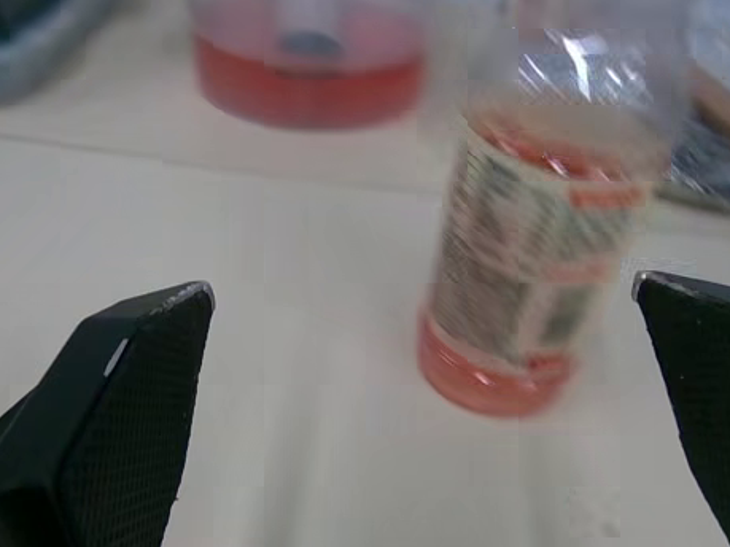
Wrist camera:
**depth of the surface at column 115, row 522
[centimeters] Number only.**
6.7

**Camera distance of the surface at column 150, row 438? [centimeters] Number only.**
7.6

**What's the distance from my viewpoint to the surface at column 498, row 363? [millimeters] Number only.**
212

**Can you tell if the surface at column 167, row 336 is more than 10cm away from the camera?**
nope

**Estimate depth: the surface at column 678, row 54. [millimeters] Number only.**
162

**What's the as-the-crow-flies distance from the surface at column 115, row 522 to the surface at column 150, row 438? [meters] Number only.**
0.011

